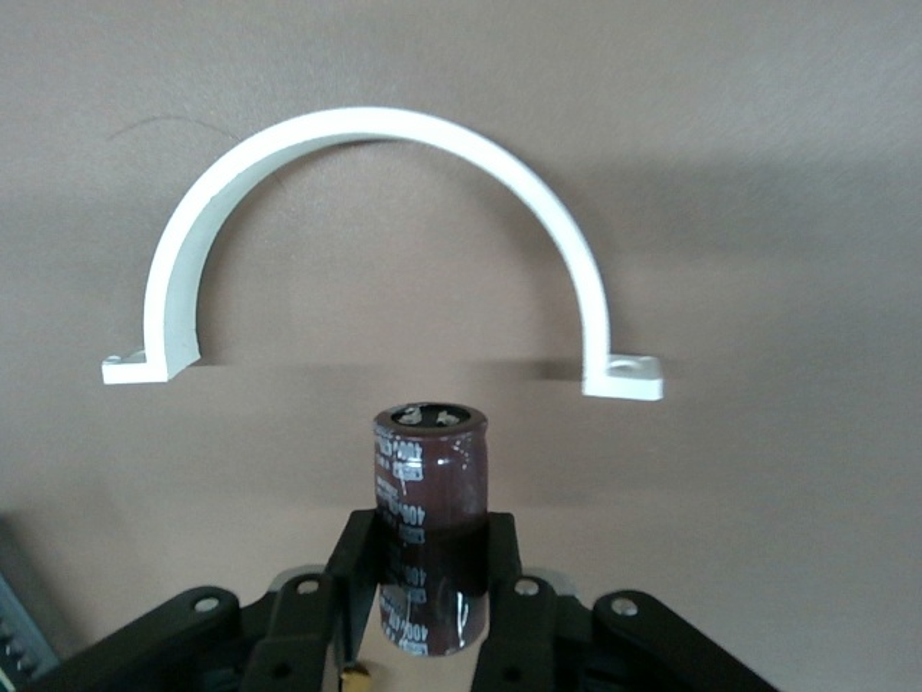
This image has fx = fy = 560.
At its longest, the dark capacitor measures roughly 6 cm.
